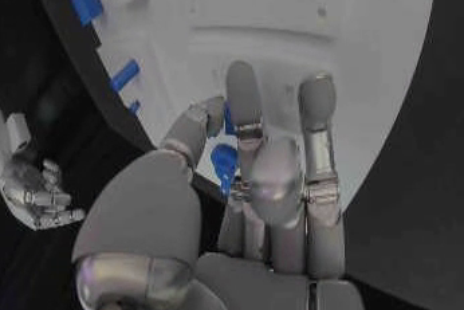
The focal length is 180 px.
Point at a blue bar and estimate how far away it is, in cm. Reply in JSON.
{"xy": [132, 69], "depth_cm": 19.5}
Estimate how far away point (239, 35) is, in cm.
11.8
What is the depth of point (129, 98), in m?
0.264
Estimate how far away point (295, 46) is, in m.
0.102
